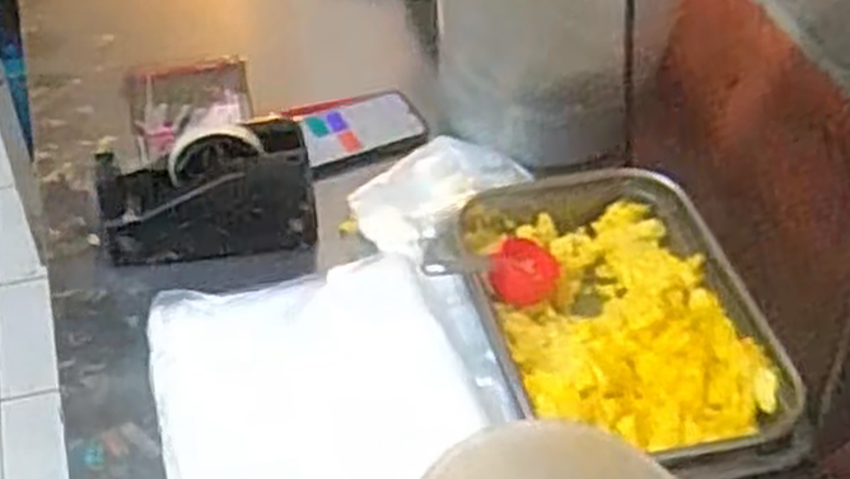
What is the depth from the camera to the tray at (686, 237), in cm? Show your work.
Edge pixels: (574, 173), (699, 478)
Real span parallel to the image plane ≈ 27.7 cm
Span in pixels = √((699 − 574)² + (478 − 173)²) = 330 px
Focal length ≈ 1000 px
Distance = focal length × real span ÷ span in pixels = 1000 × 27.7 ÷ 330 = 83.9 cm
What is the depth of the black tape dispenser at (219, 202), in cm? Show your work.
Edge pixels: (97, 204), (312, 183)
Real span parallel to the image plane ≈ 19.7 cm
Span in pixels = √((312 − 97)² + (204 − 183)²) = 216 px
Distance = focal length × real span ÷ span in pixels = 1000 × 19.7 ÷ 216 = 91.2 cm
